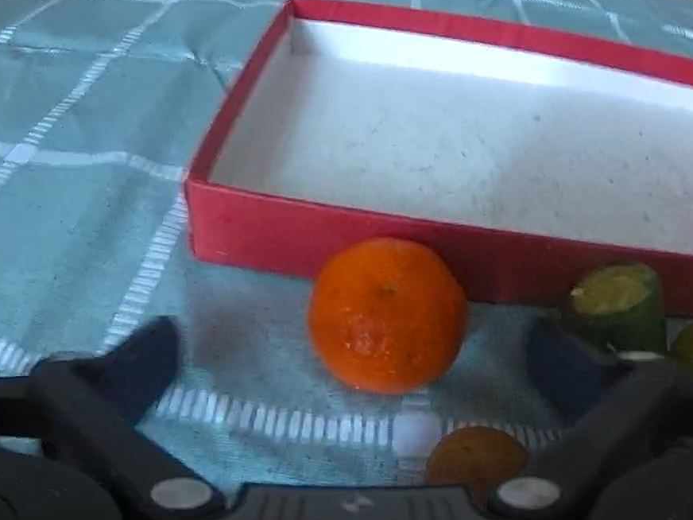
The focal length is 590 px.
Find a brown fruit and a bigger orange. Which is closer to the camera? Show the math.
Brown fruit: at (474, 456), depth ≈ 12.7 cm
Bigger orange: at (389, 312), depth ≈ 14.8 cm
Compare the depths: 12.7 < 14.8
Closer to the camera: brown fruit
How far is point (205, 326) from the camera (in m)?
0.177
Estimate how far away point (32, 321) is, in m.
0.166
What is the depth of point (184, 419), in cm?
14.7
